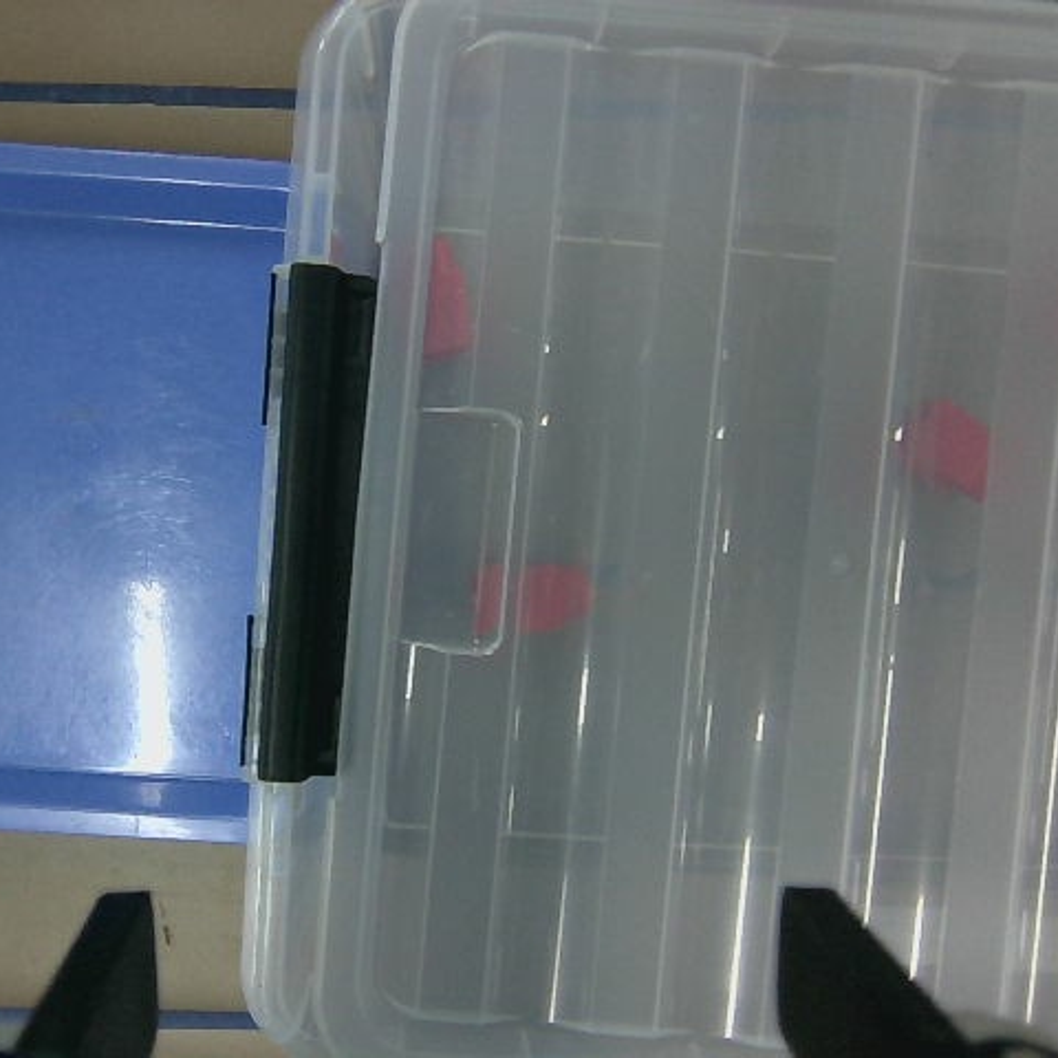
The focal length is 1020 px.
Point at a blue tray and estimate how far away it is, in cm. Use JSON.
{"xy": [31, 358], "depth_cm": 51.8}
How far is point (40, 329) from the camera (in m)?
0.518
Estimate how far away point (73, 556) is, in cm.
52.0
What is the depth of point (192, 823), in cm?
50.3
